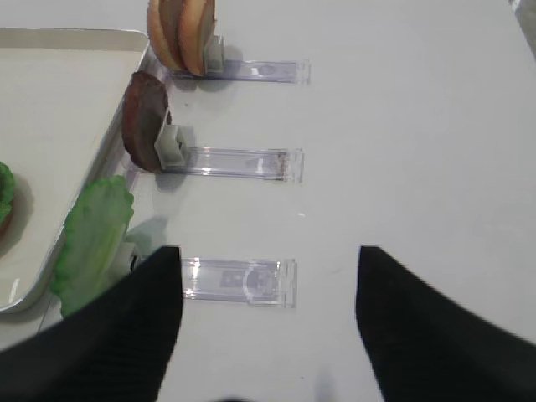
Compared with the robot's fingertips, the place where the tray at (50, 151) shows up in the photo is higher.
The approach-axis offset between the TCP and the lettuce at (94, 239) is 5.8 inches.
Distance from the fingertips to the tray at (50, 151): 15.5 inches.
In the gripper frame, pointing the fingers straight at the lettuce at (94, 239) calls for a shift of 4.7 inches left and 2.7 inches down.
